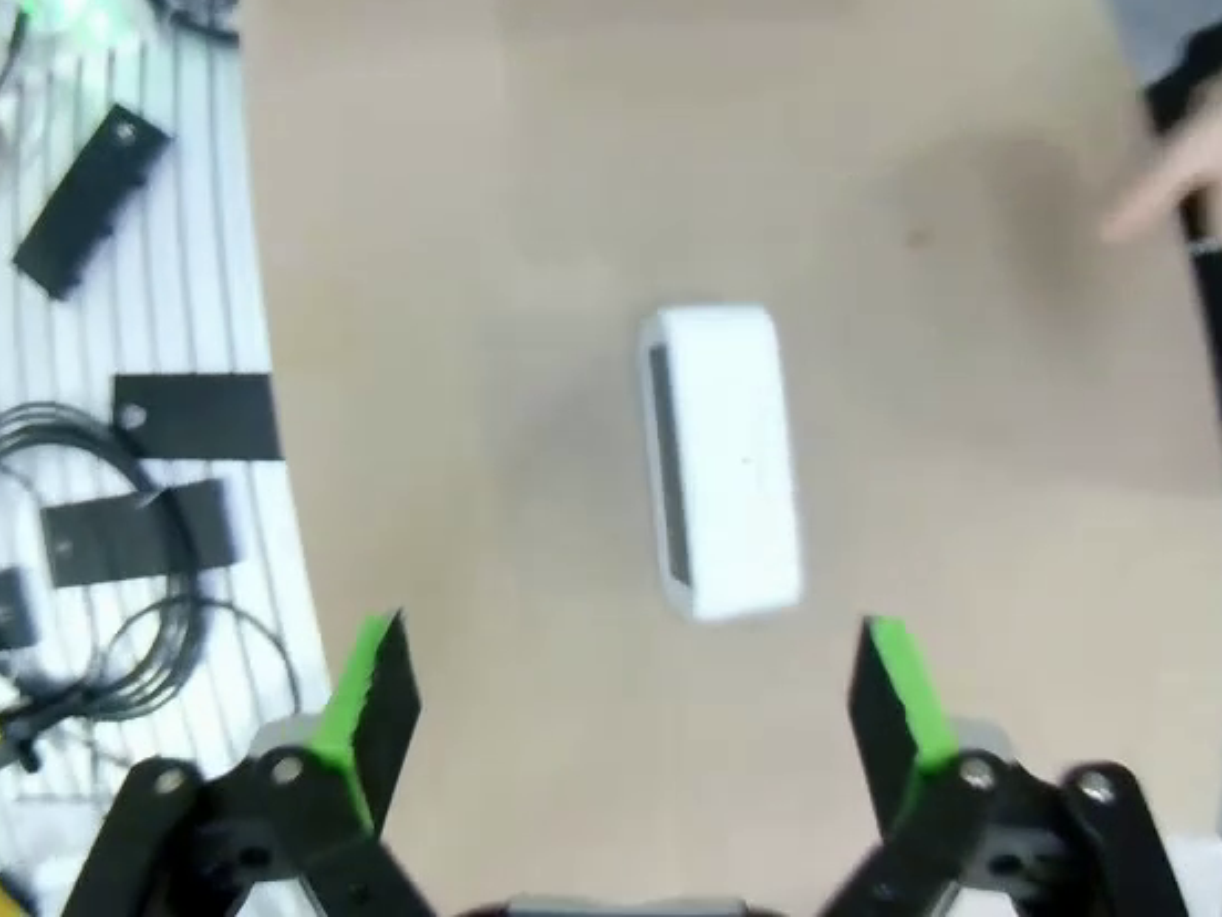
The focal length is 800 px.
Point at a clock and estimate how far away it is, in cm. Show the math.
Location: (725, 459)
Opposite edges: (703, 305), (737, 616)
Size in pixels = sqrt((737 - 703)^2 + (616 - 305)^2) = 313 px
Real size: about 13.3 cm
Depth = focal length * real size / size in pixels = 800 * 13.3 / 313 = 34.0 cm
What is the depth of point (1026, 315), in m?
0.43
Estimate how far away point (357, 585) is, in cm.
37.9
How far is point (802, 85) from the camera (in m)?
0.43
